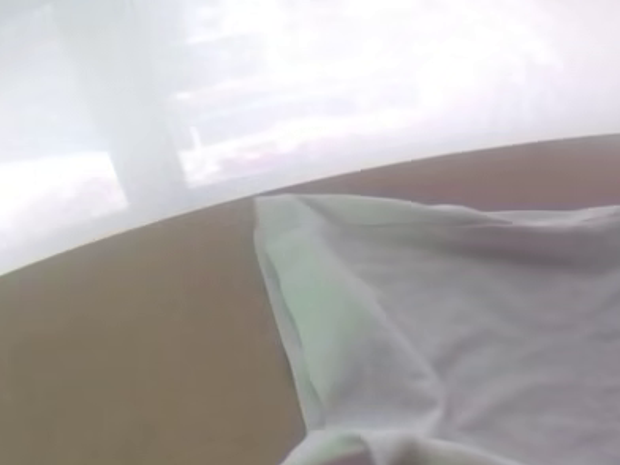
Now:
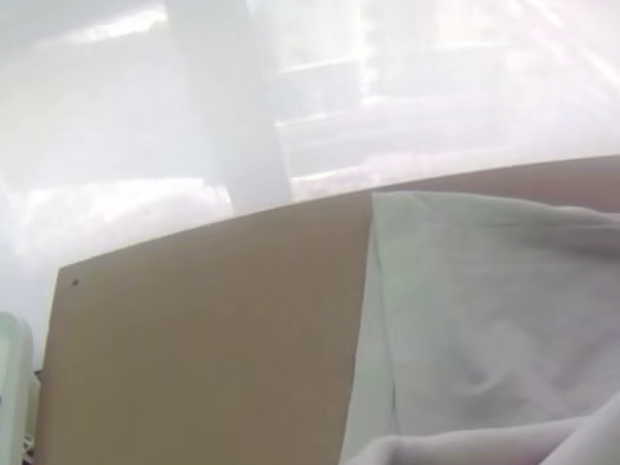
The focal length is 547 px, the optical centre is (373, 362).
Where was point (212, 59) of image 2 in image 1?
[104, 63]
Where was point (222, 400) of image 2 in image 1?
[120, 417]
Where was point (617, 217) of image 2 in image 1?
[501, 213]
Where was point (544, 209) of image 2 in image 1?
[427, 209]
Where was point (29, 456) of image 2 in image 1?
out of view
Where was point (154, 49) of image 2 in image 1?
[46, 57]
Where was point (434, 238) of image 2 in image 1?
[317, 243]
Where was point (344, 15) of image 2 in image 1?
[233, 12]
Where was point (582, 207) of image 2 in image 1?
[466, 204]
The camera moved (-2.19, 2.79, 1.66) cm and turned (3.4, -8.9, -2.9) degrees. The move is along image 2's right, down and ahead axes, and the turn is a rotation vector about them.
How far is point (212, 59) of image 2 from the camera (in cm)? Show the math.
In image 1: (104, 63)
Lens distortion: too large to triangulate
Estimated depth ≈ 52.4 cm
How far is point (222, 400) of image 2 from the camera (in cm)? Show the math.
In image 1: (120, 417)
Lens distortion: too large to triangulate
Estimated depth ≈ 36.4 cm
